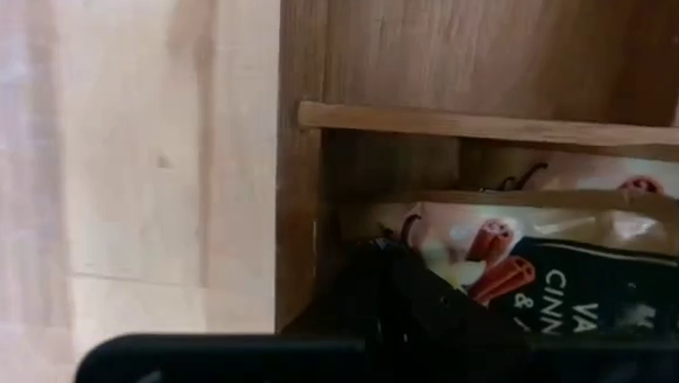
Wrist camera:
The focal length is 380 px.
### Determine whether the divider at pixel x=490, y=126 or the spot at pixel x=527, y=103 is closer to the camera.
divider at pixel x=490, y=126

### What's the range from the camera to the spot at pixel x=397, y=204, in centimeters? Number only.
10.2

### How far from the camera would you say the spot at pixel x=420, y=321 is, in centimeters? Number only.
6.5

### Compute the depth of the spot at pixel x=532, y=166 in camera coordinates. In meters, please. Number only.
0.110

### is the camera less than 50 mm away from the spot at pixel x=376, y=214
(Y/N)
N

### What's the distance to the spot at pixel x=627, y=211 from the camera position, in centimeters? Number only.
9.3

